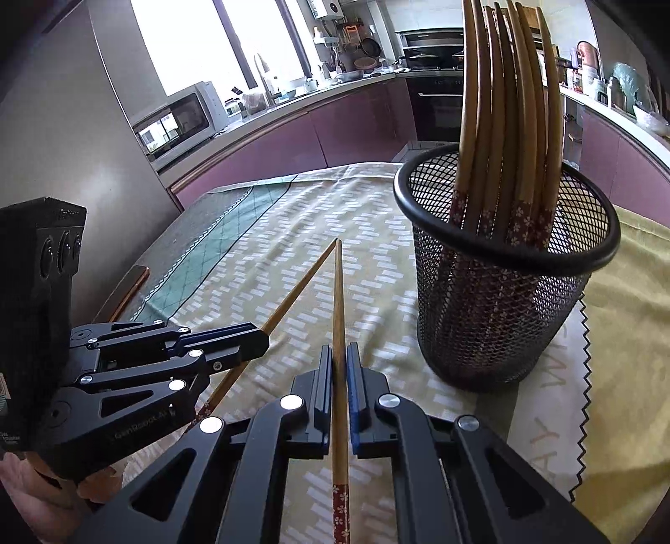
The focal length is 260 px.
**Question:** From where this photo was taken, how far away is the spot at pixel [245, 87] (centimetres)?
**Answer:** 126.9

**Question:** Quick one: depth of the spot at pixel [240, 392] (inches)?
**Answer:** 6.1

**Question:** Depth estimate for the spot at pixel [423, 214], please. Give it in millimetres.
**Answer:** 67

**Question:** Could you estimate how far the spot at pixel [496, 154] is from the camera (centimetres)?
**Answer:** 8.8

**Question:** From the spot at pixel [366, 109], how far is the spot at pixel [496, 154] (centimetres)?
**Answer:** 172.3

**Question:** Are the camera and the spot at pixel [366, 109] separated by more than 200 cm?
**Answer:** no

